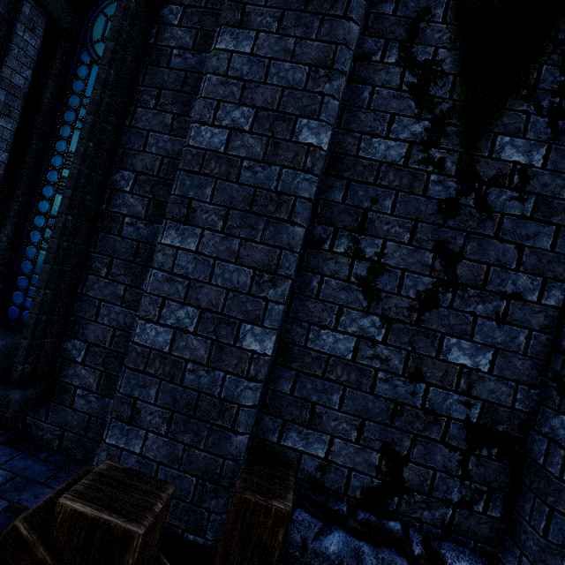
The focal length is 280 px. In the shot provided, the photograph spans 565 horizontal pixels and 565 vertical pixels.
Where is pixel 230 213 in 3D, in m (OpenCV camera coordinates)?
(-0.37, -0.49, 2.01)

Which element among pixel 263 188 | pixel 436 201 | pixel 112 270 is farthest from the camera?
pixel 112 270

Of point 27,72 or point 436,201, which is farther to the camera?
point 27,72

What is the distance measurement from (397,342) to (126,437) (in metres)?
2.09

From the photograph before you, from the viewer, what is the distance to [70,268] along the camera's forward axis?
2.30 metres

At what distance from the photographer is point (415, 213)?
2.15m

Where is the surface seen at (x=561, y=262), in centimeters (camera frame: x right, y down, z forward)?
(199, -14, 202)

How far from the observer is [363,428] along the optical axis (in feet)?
6.96

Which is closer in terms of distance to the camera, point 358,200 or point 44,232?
point 358,200

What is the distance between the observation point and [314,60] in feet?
6.54

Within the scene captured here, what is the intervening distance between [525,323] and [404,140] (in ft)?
5.29

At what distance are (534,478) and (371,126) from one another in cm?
272

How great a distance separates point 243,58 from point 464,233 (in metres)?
2.07

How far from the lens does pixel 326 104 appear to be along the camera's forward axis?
77.5 inches

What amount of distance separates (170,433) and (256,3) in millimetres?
3147

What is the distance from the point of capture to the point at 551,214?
205 centimetres

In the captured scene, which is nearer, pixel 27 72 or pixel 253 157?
pixel 253 157

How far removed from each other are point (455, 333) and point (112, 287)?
2755 millimetres

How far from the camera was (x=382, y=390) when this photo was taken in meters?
2.12

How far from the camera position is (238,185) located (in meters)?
2.01

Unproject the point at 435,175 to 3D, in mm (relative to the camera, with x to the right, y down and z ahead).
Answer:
(1164, -815, 2146)

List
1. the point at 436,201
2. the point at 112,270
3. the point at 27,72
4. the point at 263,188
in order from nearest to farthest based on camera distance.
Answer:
the point at 263,188
the point at 436,201
the point at 112,270
the point at 27,72

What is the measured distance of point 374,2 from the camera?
89.0 inches
